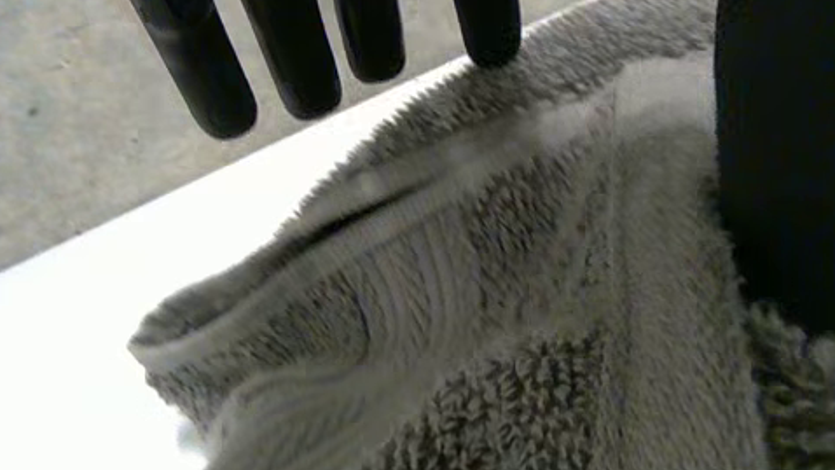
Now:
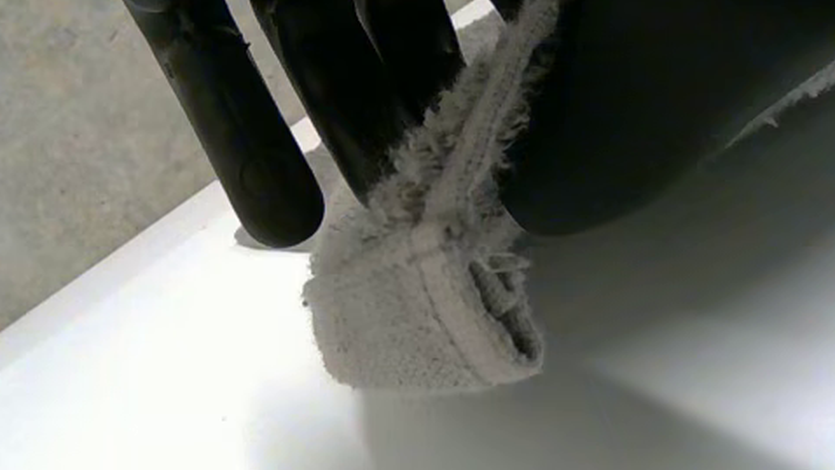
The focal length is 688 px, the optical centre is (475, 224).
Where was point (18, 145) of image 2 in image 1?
out of view
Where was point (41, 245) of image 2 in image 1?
out of view
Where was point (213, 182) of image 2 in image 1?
[38, 256]
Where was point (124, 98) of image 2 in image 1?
out of view
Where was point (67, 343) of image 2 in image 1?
out of view
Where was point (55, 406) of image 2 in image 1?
out of view
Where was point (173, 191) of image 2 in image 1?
out of view
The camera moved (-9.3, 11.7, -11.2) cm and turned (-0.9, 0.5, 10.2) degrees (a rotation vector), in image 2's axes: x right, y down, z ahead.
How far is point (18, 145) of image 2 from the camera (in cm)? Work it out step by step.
In image 1: out of view, so can't triangulate
Depth by eye ≈ 57.2 cm
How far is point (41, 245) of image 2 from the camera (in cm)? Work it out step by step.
In image 1: out of view, so can't triangulate
Depth by eye ≈ 59.2 cm
